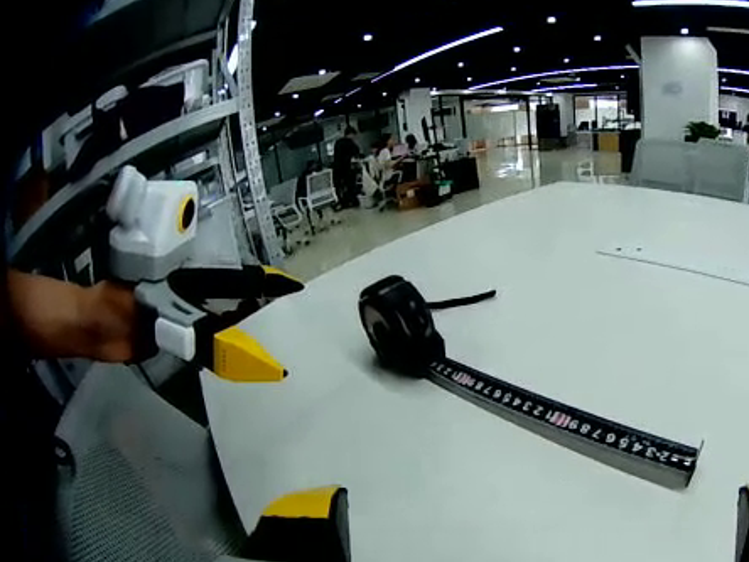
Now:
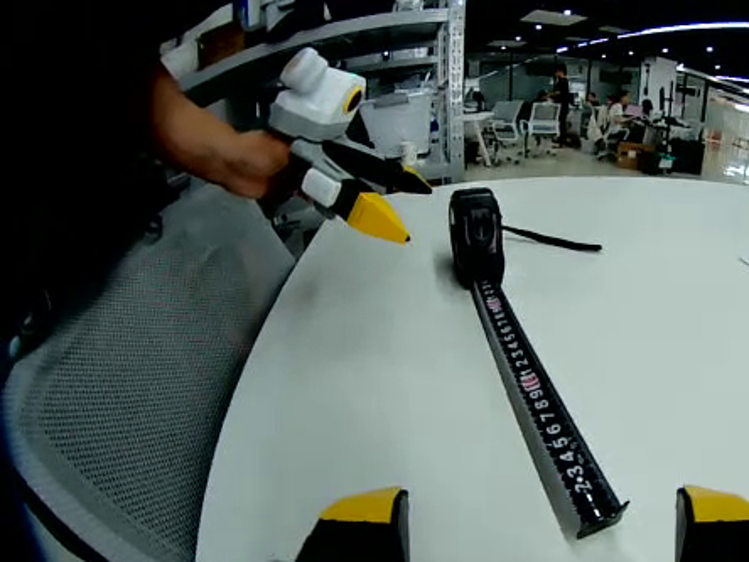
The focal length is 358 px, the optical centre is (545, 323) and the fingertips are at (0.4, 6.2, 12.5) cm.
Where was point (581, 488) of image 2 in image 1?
[665, 457]
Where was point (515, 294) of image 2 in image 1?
[469, 361]
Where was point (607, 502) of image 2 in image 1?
[686, 452]
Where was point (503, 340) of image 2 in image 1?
[504, 402]
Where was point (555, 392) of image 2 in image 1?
[587, 413]
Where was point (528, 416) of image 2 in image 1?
[584, 441]
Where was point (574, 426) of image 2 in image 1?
[623, 426]
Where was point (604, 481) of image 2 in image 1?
[674, 443]
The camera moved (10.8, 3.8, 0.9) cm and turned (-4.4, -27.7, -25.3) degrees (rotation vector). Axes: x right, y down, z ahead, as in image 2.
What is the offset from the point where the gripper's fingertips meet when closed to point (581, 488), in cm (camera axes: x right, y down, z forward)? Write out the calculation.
In image 1: (665, 457)
Lens distortion: significant, but it mostly cancels in the depth
With the camera's turn undone = (665, 457) rotated by (4.4, 27.7, 25.3) degrees = (805, 551)
Shift in x = 805 - 581 = 224 px
Pixels from centre = 805 - 545 = 260 px
Depth = (focal length * move right - pixels from centre * move ahead) / shift = (358 * 10.8 - 260 * 0.9) / 224 = (3866.4 - 234) / 224 = 3632.4 / 224 = 16.2 cm
Right of the camera ~ 1.7 cm
Down from the camera ~ 8.1 cm
Offset = (right, down, depth) - fingertips = (1.7, 8.1, 16.2) - (0.4, 6.2, 12.5) = (1.3, 1.9, 3.7) cm
Would the fingertips close on that exact spot? no
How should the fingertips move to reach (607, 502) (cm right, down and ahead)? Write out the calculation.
In image 1: (686, 452)
Lens distortion: significant, but it mostly cancels in the depth
With the camera's turn undone = (686, 452) rotated by (4.4, 27.7, 25.3) degrees = (838, 565)
Shift in x = 838 - 607 = 231 px
Pixels from centre = 838 - 545 = 293 px
Depth = (focal length * move right - pixels from centre * move ahead) / shift = (358 * 10.8 - 293 * 0.9) / 231 = (3866.4 - 263.7) / 231 = 3602.7 / 231 = 15.6 cm
Right of the camera ~ 3.0 cm
Down from the camera ~ 8.6 cm
Offset = (right, down, depth) - fingertips = (3.0, 8.6, 15.6) - (0.4, 6.2, 12.5) = (2.6, 2.4, 3.1) cm
Would the fingertips close on that exact spot? no
